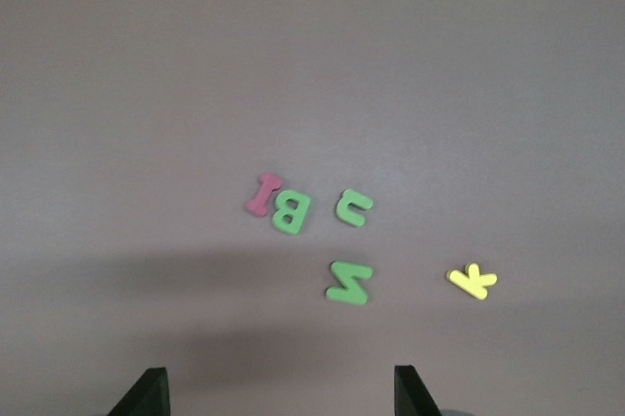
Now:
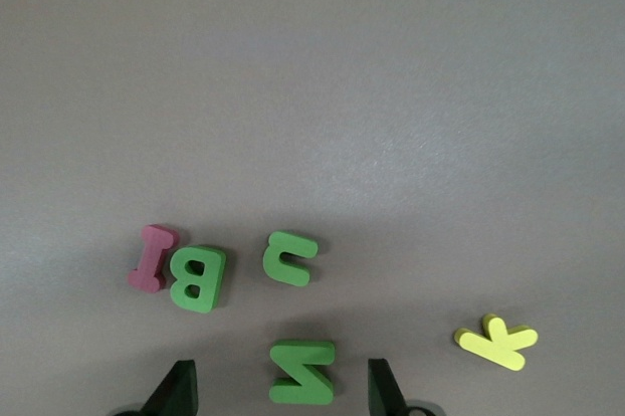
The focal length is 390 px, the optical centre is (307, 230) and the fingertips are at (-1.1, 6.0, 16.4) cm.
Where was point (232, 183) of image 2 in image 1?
[323, 154]
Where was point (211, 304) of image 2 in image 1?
[298, 229]
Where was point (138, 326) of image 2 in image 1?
[247, 236]
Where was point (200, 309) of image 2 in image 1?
[291, 231]
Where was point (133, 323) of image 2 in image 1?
[243, 234]
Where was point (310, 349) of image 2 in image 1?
[356, 267]
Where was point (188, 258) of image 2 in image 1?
[288, 197]
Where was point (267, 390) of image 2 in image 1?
[325, 290]
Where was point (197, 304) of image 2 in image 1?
[289, 228]
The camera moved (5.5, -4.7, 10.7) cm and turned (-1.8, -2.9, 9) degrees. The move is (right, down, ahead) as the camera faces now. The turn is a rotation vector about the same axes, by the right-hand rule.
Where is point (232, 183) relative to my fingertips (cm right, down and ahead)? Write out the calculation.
Match in image 1: (323, 154)
Lens distortion: small
With the camera's turn undone = (323, 154) rotated by (1.8, 2.9, -9) degrees = (330, 138)
Disparity in x = 330 - 232 = 98 px
Pixels from centre = 330 - 307 = 23 px
Depth = (focal length × move right - pixels from centre × move ahead) / disparity = (390 × 5.5 - 23 × 10.7) / 98 = (2145 - 246.1) / 98 = 1898.9 / 98 = 19.4 cm
Right of the camera = (x - centre x) × depth / focal length = (232 - 307) × 19.4 / 390 = -3.7 cm
Down from the camera = (y - centre y) × depth / focal length = (183 - 230) × 19.4 / 390 = -2.3 cm
Offset = (right, down, depth) - fingertips = (-3.7, -2.3, 19.4) - (-1.1, 6.0, 16.4) = (-2.6, -8.3, 3.0) cm
Would the fingertips close on that exact spot? no
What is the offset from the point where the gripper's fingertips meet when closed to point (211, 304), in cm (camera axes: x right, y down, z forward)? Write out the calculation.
Match in image 1: (298, 229)
Lens distortion: small
With the camera's turn undone = (298, 229) rotated by (1.8, 2.9, -9) degrees = (317, 217)
Disparity in x = 317 - 211 = 106 px
Pixels from centre = 317 - 307 = 10 px
Depth = (focal length × move right - pixels from centre × move ahead) / disparity = (390 × 5.5 - 10 × 10.7) / 106 = (2145 - 107) / 106 = 2038 / 106 = 19.2 cm
Right of the camera = (x - centre x) × depth / focal length = (211 - 307) × 19.2 / 390 = -4.7 cm
Down from the camera = (y - centre y) × depth / focal length = (304 - 230) × 19.2 / 390 = 3.6 cm
Offset = (right, down, depth) - fingertips = (-4.7, 3.6, 19.2) - (-1.1, 6.0, 16.4) = (-3.6, -2.4, 2.8) cm
Would the fingertips close on that exact spot? no
